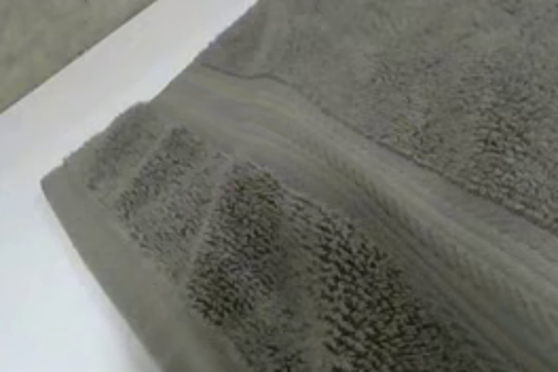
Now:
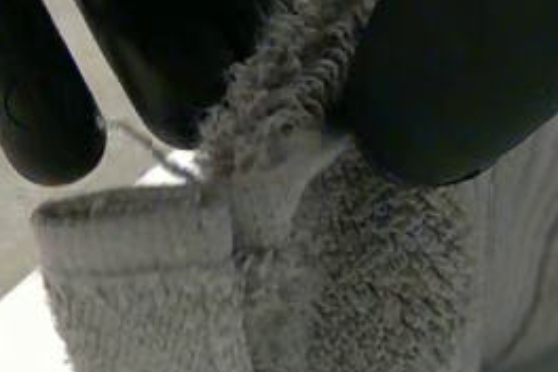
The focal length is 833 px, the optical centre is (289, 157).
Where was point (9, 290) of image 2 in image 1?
out of view
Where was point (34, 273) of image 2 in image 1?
out of view
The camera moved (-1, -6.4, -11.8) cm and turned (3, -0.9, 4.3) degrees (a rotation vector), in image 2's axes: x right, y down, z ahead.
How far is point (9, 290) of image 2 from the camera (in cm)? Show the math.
In image 1: out of view, so can't triangulate
Depth by eye ≈ 76.8 cm
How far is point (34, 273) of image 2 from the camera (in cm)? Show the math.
In image 1: out of view, so can't triangulate
Depth by eye ≈ 76.9 cm
